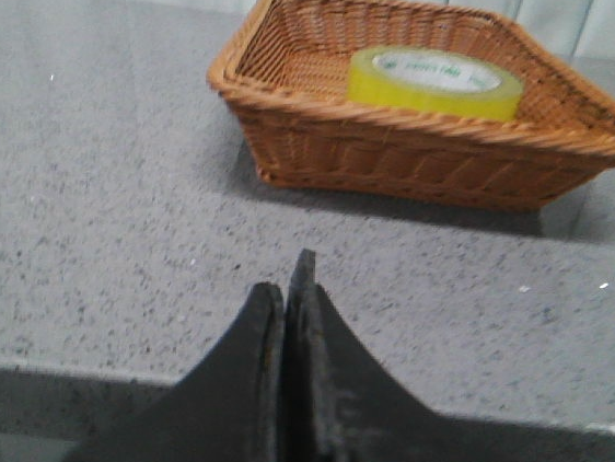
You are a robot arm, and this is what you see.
At what distance from the camera does the spot at pixel (337, 362) appear?
a) 1.7 cm b) 7.7 cm c) 3.7 cm
b
How far is the spot at pixel (601, 291) from me, looking through this camera?
a) 41.8 cm b) 27.1 cm
b
Does the spot at pixel (532, 365) lie farther from the camera than the spot at pixel (234, 140)?
a) No b) Yes
a
The spot at pixel (560, 114) — depth?
a) 24.7 cm b) 16.8 cm c) 36.4 cm
c
